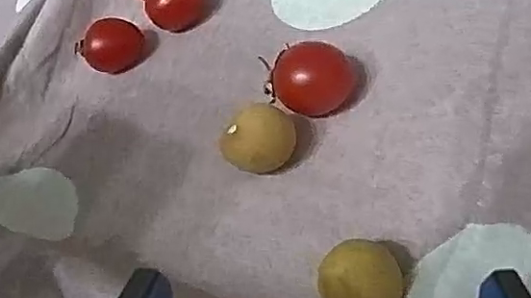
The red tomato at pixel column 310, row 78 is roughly 32mm across.
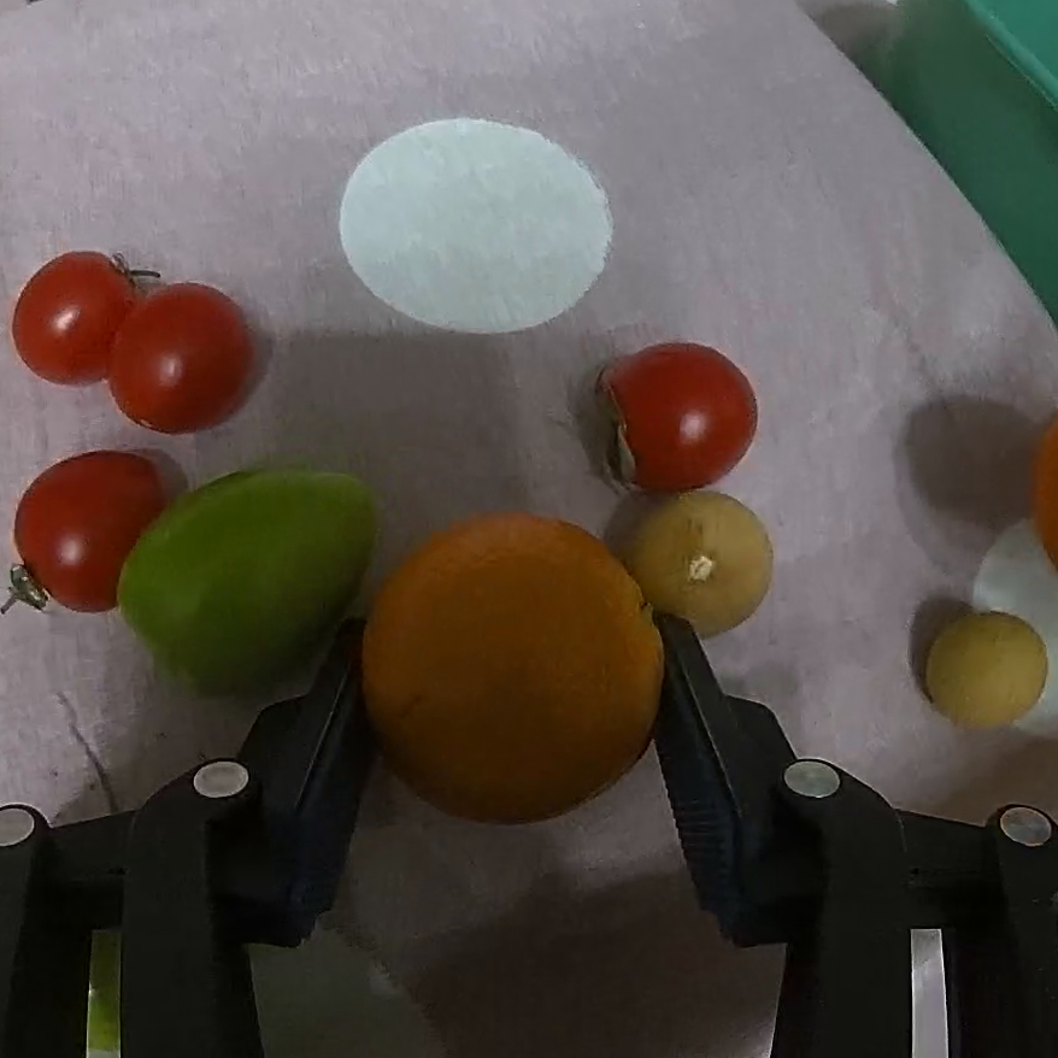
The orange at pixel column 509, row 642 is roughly 40mm across.
